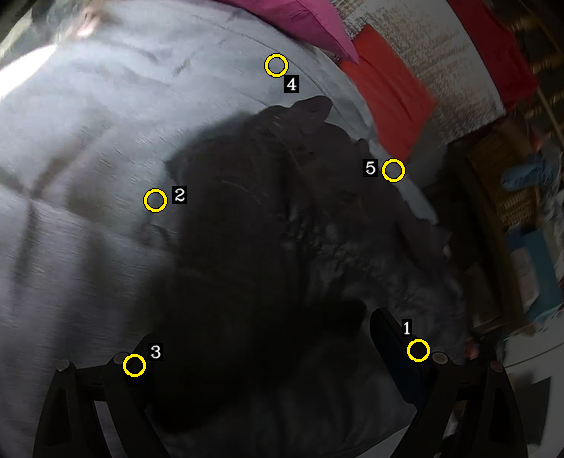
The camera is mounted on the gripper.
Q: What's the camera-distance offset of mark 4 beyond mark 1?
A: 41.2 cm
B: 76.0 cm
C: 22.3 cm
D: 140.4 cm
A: C
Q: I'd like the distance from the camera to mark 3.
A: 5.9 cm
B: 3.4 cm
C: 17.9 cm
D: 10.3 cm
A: A
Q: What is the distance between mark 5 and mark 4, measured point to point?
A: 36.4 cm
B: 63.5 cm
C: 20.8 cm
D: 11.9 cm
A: A
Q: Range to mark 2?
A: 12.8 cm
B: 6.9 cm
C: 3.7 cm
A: A
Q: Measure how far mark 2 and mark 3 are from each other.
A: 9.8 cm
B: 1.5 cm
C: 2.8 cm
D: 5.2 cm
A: A
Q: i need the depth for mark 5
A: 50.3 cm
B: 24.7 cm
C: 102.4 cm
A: A
